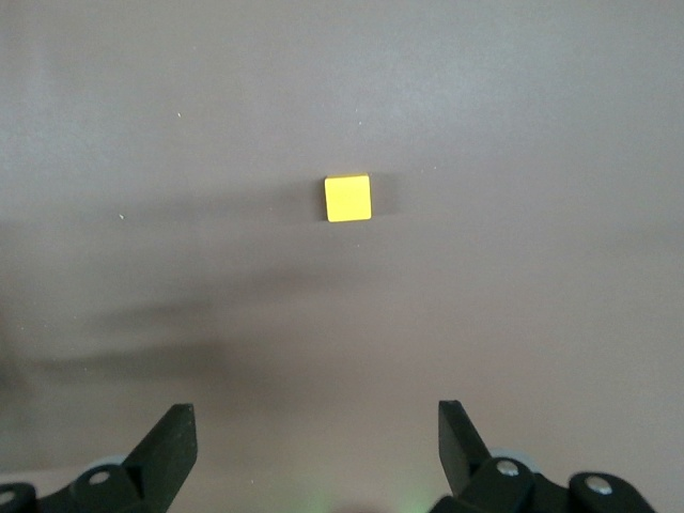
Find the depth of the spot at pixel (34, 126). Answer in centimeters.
I'd estimate 49.7 centimeters.
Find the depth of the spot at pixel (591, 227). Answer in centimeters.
I'd estimate 51.9 centimeters.
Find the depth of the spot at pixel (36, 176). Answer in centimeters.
I'd estimate 51.5 centimeters.
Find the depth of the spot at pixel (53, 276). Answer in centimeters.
I'd estimate 55.3 centimeters.
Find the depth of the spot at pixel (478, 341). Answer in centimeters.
I'd estimate 56.8 centimeters.
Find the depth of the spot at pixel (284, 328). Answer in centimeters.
I'd estimate 56.8 centimeters.
